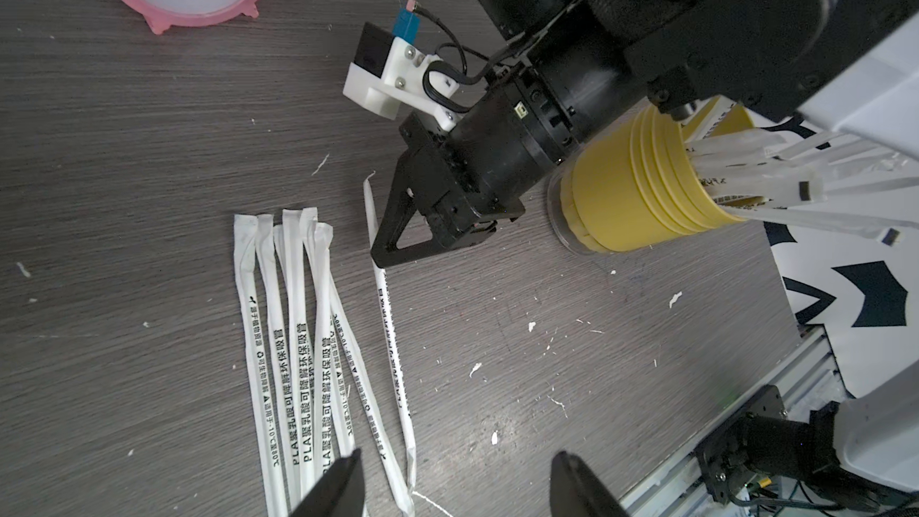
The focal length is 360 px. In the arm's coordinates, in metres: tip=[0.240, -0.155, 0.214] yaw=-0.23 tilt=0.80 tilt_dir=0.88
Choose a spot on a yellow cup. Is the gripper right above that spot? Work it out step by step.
Yellow cup: pixel (639, 191)
Going straight down, the gripper lands at: (343, 405)
Offset right in the image ≈ 0.208 m
Offset up in the image ≈ 0.156 m
Image right, in the arm's axes = (cos(yaw), sin(yaw)) = (cos(-0.23), sin(-0.23)) = (0.974, -0.228)
Image up, in the arm's axes = (-sin(yaw), cos(yaw)) = (0.228, 0.974)
Move = offset right × image right + offset up × image up = 0.208 × (0.974, -0.228) + 0.156 × (0.228, 0.974) = (0.238, 0.105) m
Target = tip + move = (0.240, -0.155) + (0.238, 0.105) = (0.478, -0.050) m
Distance to move = √(0.238² + 0.105²) = 0.260 m
Lined up (within 0.02 m)? 0.260 ≥ 0.02, so no
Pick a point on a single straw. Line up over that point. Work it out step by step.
Single straw: pixel (392, 356)
Going straight down, the gripper lands at: (343, 405)
Offset right in the image ≈ 0.038 m
Offset up in the image ≈ 0.035 m
Image right, in the arm's axes = (cos(yaw), sin(yaw)) = (cos(-0.23), sin(-0.23)) = (0.974, -0.228)
Image up, in the arm's axes = (-sin(yaw), cos(yaw)) = (0.228, 0.974)
Move = offset right × image right + offset up × image up = 0.038 × (0.974, -0.228) + 0.035 × (0.228, 0.974) = (0.045, 0.025) m
Target = tip + move = (0.240, -0.155) + (0.045, 0.025) = (0.285, -0.130) m
Distance to move = √(0.045² + 0.025²) = 0.051 m
Already lined up (within 0.02 m)? 0.051 ≥ 0.02, so no
